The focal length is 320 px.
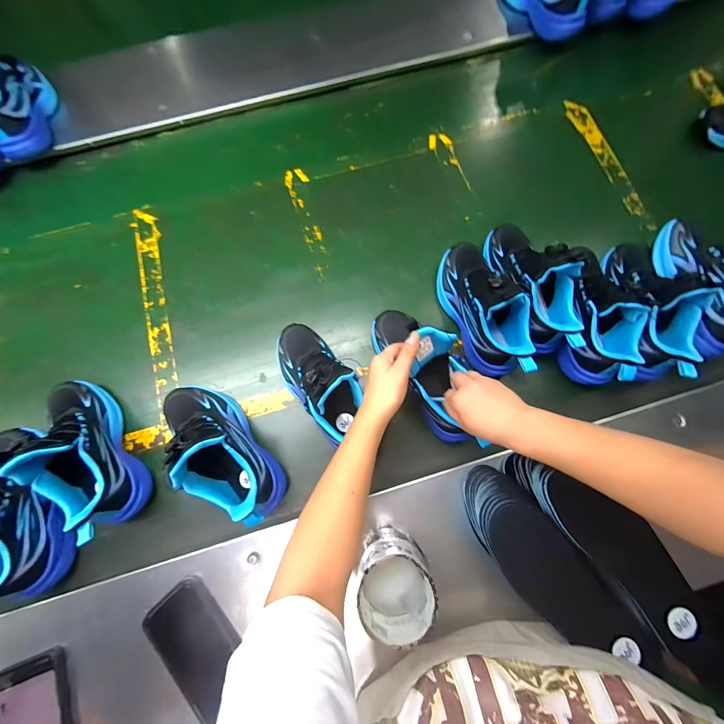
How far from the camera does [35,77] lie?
65.3 cm

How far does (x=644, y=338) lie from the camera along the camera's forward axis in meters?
0.47

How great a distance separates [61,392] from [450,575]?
65.8 cm

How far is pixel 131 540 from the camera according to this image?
481mm

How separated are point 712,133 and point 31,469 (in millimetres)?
1293

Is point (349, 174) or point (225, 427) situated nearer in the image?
point (225, 427)

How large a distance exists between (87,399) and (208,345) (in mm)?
185

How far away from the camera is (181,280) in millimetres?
578

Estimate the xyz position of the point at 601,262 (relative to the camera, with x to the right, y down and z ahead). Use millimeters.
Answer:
(426, -177, 562)

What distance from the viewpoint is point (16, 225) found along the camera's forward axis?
2.246 feet

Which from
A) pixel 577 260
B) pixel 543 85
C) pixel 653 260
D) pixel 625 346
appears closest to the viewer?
pixel 577 260

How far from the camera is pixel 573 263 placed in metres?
0.42

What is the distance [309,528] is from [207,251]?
0.54 metres

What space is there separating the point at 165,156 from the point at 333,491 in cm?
75.3

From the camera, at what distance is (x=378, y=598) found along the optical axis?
366 mm

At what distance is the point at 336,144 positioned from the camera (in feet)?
2.16

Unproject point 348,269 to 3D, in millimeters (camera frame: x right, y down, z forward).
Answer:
(-24, -169, 578)

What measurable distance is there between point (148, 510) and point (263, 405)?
8.90 inches

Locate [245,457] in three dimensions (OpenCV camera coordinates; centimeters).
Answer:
(-15.3, 12.5, 41.4)

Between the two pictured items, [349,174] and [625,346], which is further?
[349,174]

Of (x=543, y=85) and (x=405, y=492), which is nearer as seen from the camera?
(x=405, y=492)

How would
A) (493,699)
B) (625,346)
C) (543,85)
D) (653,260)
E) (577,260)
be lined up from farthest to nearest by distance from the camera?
(543,85) → (653,260) → (625,346) → (577,260) → (493,699)

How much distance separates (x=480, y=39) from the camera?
2.350 feet
